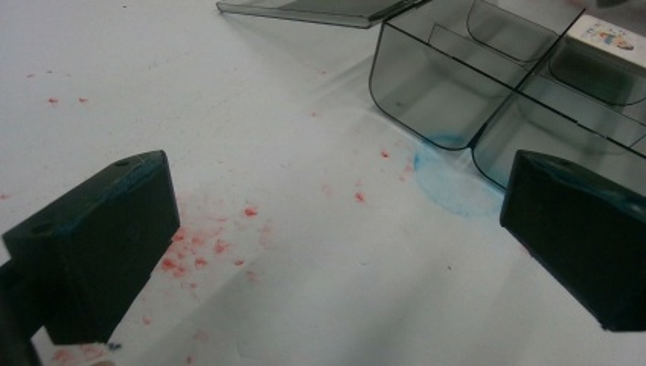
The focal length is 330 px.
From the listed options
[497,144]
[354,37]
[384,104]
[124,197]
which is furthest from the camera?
[354,37]

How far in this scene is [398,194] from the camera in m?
0.145

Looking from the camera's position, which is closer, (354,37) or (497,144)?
(497,144)

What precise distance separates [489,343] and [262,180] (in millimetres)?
104

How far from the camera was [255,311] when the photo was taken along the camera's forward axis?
0.108m

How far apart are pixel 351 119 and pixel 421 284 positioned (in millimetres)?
88

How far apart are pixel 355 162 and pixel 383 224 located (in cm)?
3.4

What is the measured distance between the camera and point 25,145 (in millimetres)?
136

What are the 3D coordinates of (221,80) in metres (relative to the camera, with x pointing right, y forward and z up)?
(-0.055, 0.178, 0.056)

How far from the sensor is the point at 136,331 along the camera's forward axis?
0.330 ft

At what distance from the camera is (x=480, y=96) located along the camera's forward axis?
0.136 m

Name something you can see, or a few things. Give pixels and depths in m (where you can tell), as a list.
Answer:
- blue ring stain (448, 183)
- eraser (608, 35): 0.207 m

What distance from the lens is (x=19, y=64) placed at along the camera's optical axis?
165mm

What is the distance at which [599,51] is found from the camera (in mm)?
194

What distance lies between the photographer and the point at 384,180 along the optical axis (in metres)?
0.149

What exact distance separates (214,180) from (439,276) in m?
0.097

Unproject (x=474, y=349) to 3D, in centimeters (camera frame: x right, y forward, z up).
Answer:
(5.1, 11.0, -5.6)

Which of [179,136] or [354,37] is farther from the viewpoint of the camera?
[354,37]
